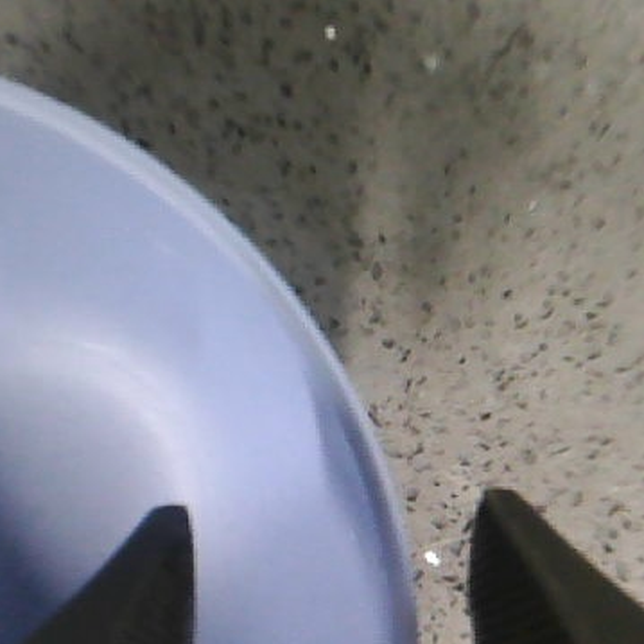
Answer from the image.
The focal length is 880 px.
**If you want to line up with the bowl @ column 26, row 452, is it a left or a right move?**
left

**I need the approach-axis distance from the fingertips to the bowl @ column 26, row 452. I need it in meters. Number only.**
0.056

